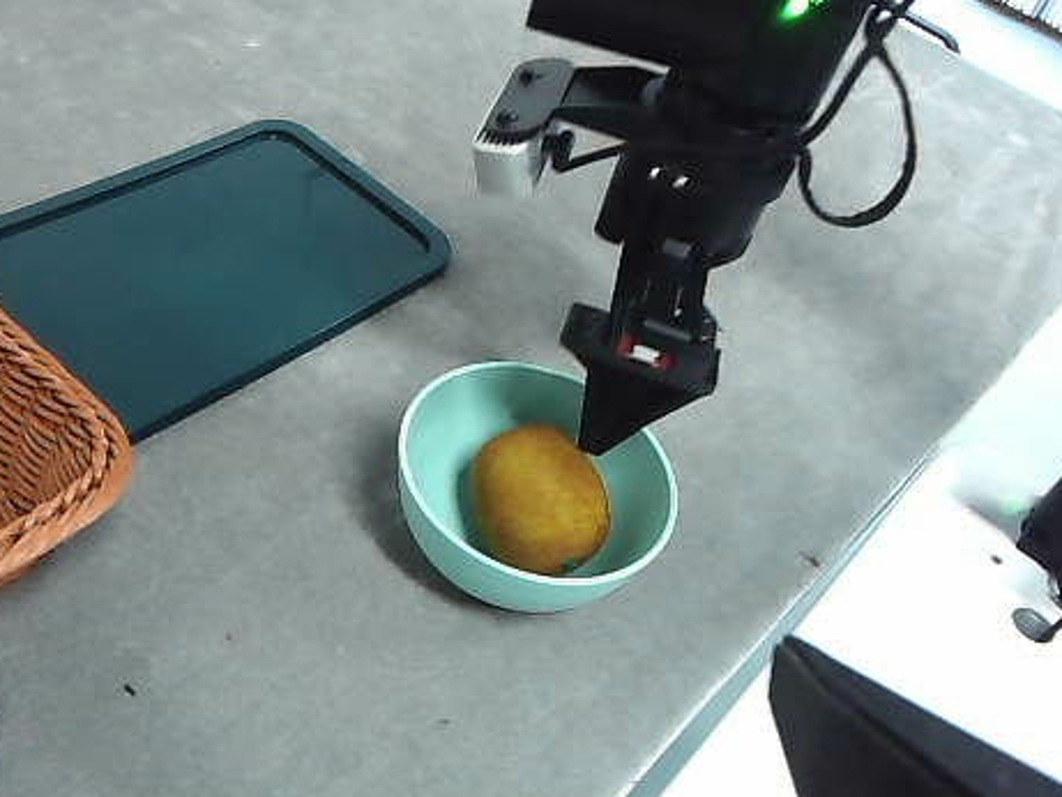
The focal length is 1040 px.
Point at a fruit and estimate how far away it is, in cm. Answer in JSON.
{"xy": [542, 512], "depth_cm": 44.1}
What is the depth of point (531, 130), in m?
0.388
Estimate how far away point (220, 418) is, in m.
0.496
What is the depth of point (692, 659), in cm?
45.4
